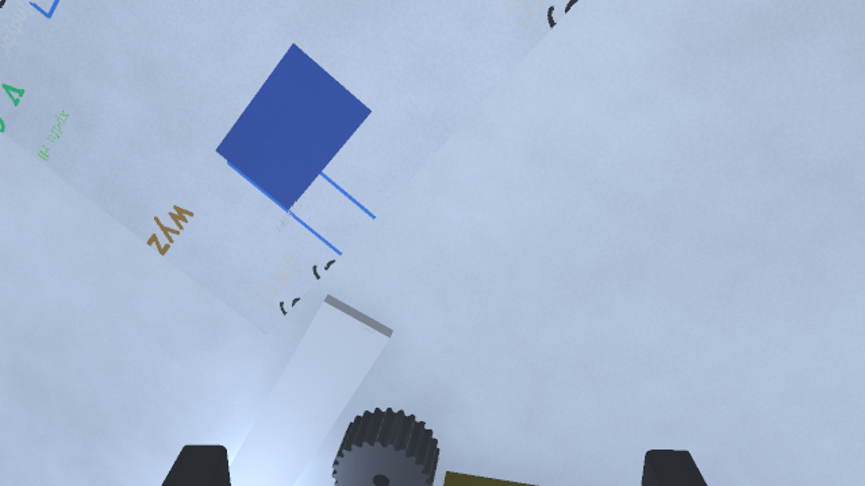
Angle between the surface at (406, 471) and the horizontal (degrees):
0
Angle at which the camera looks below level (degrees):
62
